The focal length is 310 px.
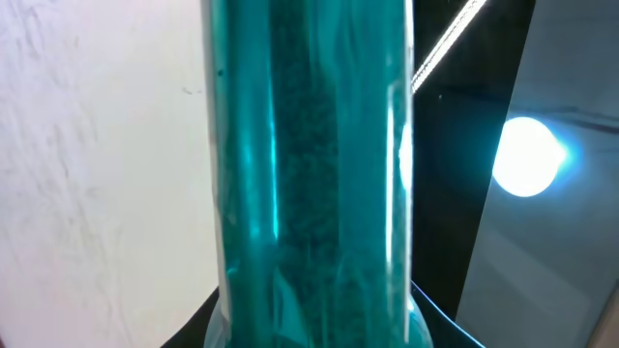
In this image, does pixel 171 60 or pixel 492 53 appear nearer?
pixel 171 60

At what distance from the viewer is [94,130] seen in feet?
1.212

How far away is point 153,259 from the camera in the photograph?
0.455m

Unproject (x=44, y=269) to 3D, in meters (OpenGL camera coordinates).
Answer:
(-0.351, -0.130, -0.417)

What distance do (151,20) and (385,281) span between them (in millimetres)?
383

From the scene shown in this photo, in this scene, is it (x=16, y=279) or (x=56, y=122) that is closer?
(x=56, y=122)

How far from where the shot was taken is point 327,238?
0.198 ft

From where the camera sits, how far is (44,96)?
1.126 feet

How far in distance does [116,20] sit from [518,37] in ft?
8.189

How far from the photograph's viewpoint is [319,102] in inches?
2.32

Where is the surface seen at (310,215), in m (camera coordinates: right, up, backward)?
(0.001, -0.008, -0.060)

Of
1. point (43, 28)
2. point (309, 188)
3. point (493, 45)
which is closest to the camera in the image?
point (309, 188)

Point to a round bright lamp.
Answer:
[527,158]

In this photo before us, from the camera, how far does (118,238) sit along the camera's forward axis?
1.407 ft

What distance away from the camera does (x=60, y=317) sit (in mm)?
450

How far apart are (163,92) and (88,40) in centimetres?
8.8

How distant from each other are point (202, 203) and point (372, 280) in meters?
0.412

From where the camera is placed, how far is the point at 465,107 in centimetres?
224.7
